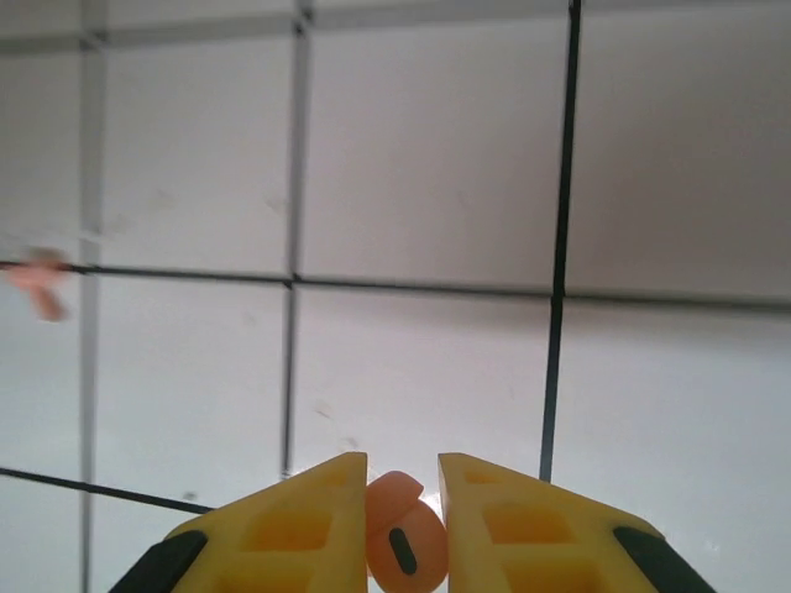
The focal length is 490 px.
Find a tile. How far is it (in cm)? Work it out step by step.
Pixel: (435, 135)
Endpoints: (426, 278), (440, 26)
Span in the image = √((440 - 426)² + (278 - 26)²) = 252 px
Real span ≈ 9.1 cm
Depth = focal length · real span / span in the image = 490 · 9.1 / 252 = 17.7 cm
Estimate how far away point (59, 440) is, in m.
0.225
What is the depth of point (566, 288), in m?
0.167
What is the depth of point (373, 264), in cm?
18.4
